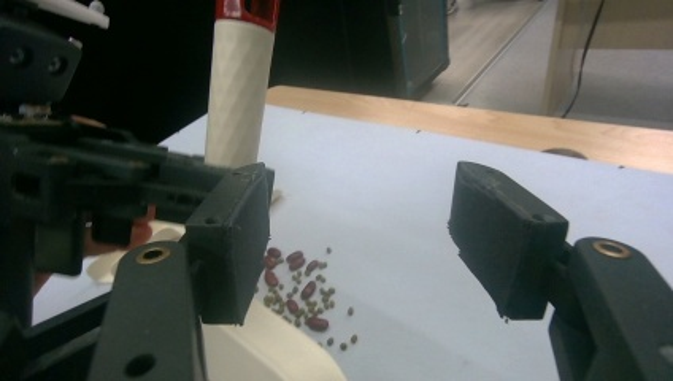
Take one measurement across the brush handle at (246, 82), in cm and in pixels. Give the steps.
True size ≈ 2.2 cm
Edges: (210, 79), (267, 84)
Apparent size = √((267 − 210)² + (84 − 79)²) = 57 px
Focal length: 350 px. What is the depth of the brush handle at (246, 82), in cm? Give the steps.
Distance from the camera = focal length × true size / apparent size = 350 × 2.2 / 57 = 13.5 cm
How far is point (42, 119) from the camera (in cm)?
15.2
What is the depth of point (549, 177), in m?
0.31
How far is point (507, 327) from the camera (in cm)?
22.0
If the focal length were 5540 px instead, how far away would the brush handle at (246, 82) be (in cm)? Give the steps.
Distance from the camera = focal length × true size / apparent size = 5540 × 2.2 / 57 = 213.8 cm
